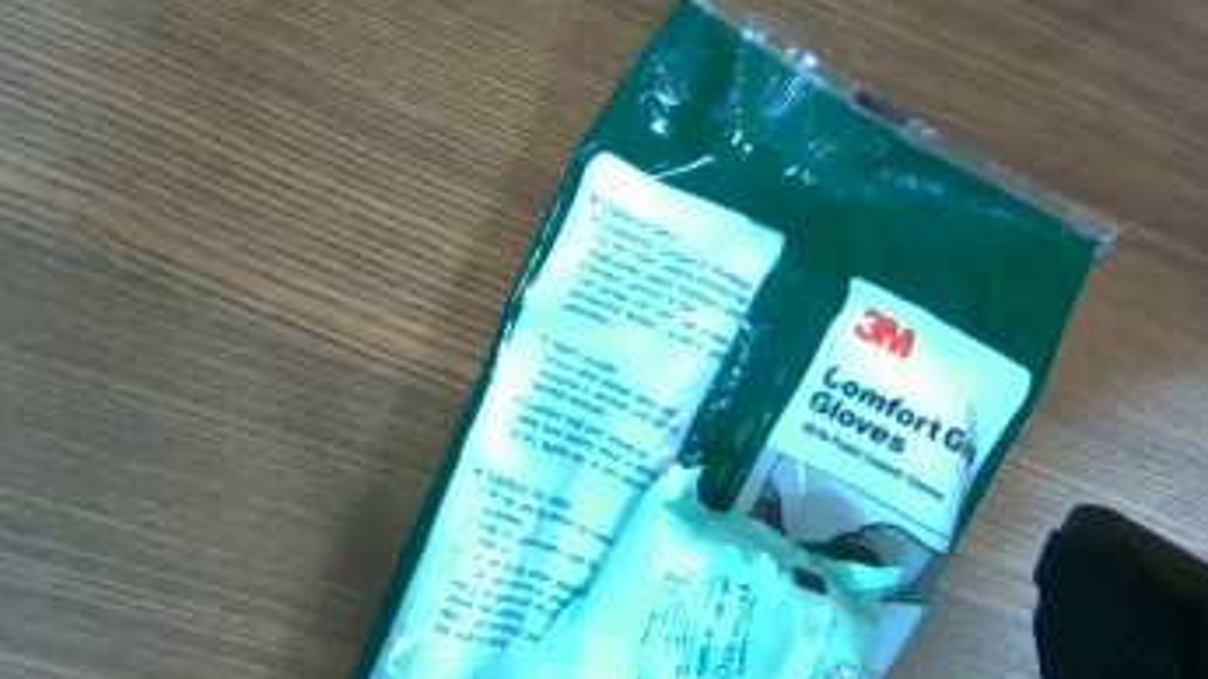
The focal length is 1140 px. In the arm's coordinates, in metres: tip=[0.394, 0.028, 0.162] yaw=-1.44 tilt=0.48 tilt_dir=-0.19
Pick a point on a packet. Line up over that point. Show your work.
Packet: at (800, 278)
Going straight down, the gripper lands at: (321, 319)
Gap right in the image ≈ 0.113 m
Gap up in the image ≈ 0.010 m
Image right, in the arm's axes = (cos(yaw), sin(yaw)) = (cos(-1.44), sin(-1.44)) = (0.130, -0.991)
Image up, in the arm's axes = (-sin(yaw), cos(yaw)) = (0.991, 0.130)
Move = gap right × image right + gap up × image up = 0.113 × (0.130, -0.991) + 0.010 × (0.991, 0.130) = (0.025, -0.111) m
Target = tip + move = (0.394, 0.028) + (0.025, -0.111) = (0.419, -0.083) m
Length of the move = √(0.025² + (-0.111)²) = 0.114 m
Lined up already (within 0.02 m)? 0.114 ≥ 0.02, so no
